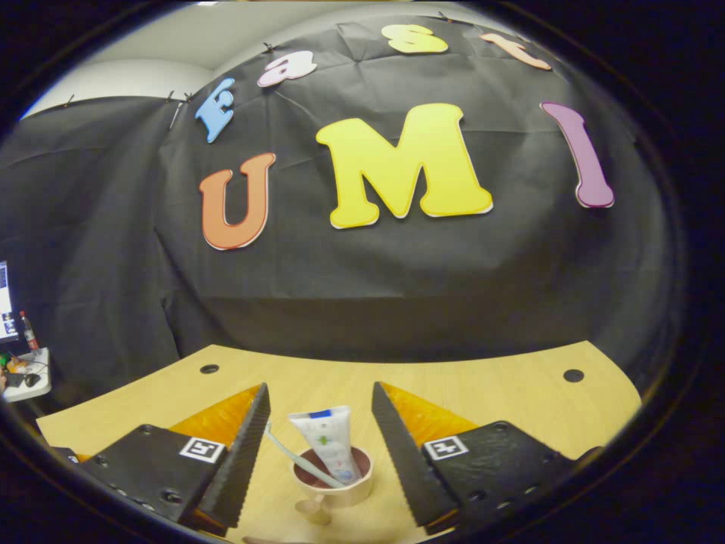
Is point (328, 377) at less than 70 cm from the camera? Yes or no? yes
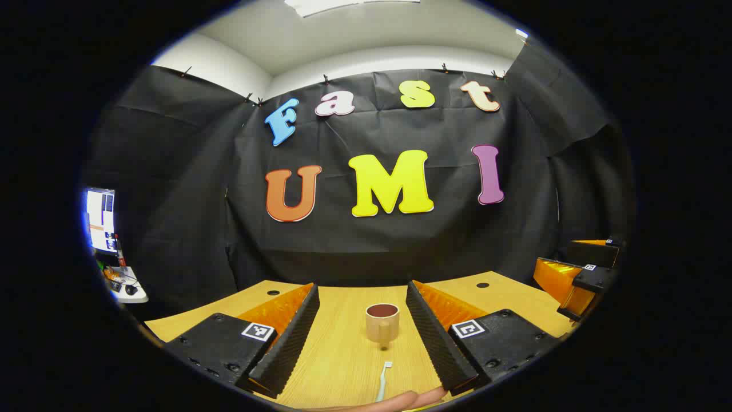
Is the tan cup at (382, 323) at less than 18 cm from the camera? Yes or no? no
